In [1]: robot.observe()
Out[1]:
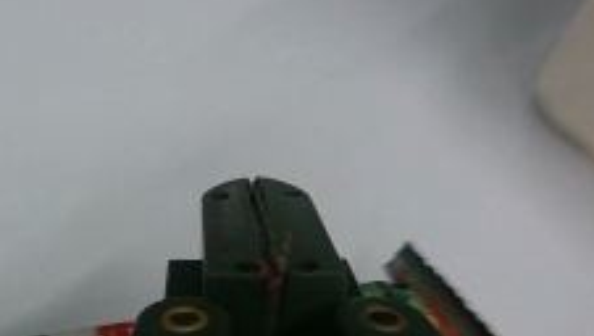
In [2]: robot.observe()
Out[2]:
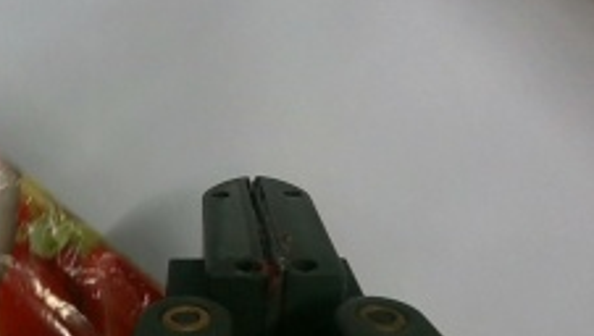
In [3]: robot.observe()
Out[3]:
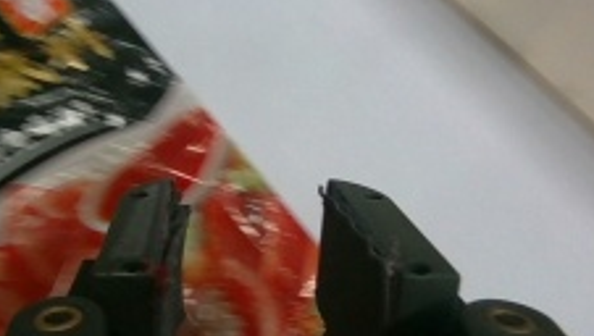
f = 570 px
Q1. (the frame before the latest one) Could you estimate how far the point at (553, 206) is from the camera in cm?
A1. I'd say 15.0 centimetres.

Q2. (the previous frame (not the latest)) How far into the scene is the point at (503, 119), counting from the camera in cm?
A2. Close to 15.6 centimetres.

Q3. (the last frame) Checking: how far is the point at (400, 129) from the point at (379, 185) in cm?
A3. Roughly 2.8 centimetres in a straight line.

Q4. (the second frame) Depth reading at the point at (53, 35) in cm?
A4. 12.9 centimetres from the camera.

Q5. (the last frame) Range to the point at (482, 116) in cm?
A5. Estimated at 24.4 centimetres.

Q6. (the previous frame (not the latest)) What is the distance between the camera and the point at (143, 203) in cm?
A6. It's about 12.1 centimetres away.

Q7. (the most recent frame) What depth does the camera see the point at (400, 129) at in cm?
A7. The camera is 22.3 centimetres from the point at (400, 129).

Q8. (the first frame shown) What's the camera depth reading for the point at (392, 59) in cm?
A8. It's about 24.2 centimetres away.

